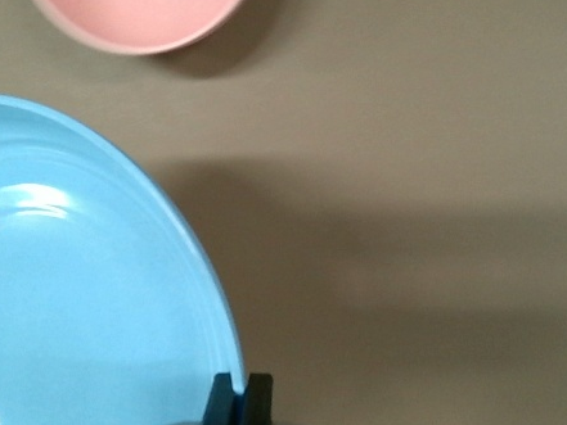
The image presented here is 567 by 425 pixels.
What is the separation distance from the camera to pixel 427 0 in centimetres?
29.7

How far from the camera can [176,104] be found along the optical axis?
0.32 meters

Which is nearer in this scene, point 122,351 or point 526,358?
point 122,351

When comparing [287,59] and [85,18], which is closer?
[85,18]

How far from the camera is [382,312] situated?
32.3 centimetres

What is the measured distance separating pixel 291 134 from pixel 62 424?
0.20 m

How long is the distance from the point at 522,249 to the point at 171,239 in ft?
0.78

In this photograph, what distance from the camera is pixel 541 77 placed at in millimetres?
296

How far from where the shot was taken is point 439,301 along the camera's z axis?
0.32m

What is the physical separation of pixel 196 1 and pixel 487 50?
6.88 inches

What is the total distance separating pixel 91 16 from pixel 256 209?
0.15m

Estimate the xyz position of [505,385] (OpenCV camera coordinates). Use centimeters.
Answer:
(14.6, 11.4, 32.3)

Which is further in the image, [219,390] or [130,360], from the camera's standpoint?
[130,360]

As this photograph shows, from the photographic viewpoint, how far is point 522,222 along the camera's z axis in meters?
0.31

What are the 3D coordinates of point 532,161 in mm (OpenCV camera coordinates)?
(151, -31, 302)

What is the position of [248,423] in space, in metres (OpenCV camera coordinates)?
(-0.009, 0.055, 0.127)

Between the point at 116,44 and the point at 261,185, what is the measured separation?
0.387 ft

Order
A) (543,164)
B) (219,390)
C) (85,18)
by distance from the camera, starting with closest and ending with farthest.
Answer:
(219,390) < (85,18) < (543,164)

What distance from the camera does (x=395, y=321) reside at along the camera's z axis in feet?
1.06

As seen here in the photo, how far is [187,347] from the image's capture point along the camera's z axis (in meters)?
0.16

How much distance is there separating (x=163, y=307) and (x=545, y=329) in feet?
0.85

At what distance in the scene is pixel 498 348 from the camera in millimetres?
319

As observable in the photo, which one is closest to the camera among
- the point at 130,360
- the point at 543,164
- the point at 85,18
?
the point at 130,360
